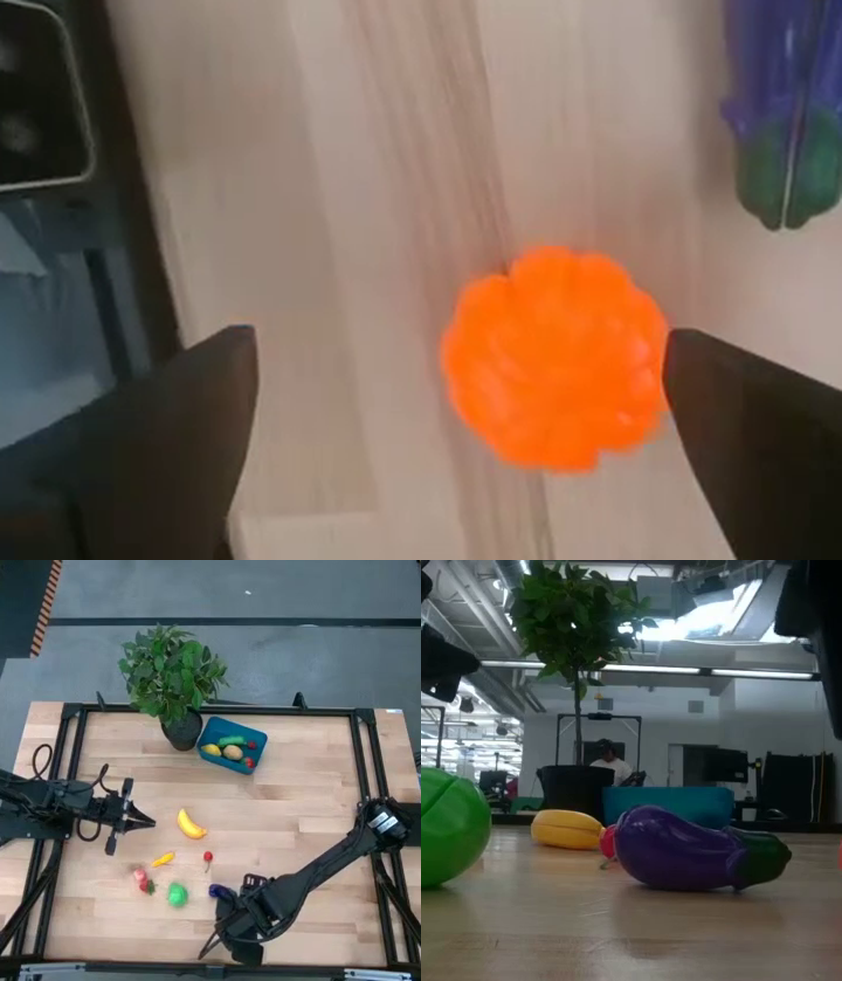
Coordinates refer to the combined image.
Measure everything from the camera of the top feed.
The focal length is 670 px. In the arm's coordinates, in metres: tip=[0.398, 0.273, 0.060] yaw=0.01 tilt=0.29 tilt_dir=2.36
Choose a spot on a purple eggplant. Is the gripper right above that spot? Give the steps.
Purple eggplant: pixel (812, 36)
Where the gripper would land: (493, 309)
Offset right in the picture ≈ 0.059 m
Offset up in the picture ≈ 0.056 m
Picture right, in the arm's axes = (cos(yaw), sin(yaw)) = (cos(0.01), sin(0.01)) = (1.000, 0.010)
Picture up, in the arm's axes = (-sin(yaw), cos(yaw)) = (-0.010, 1.000)
Move = offset right * picture right + offset up * picture up = 0.059 * (1.000, 0.010) + 0.056 * (-0.010, 1.000) = (0.058, 0.057) m
Target = tip + move = (0.398, 0.273) + (0.058, 0.057) = (0.456, 0.330) m
Distance to move = sqrt(0.058^2 + 0.057^2) = 0.081 m
Lined up (within 0.02 m)? 0.081 >= 0.02, so no
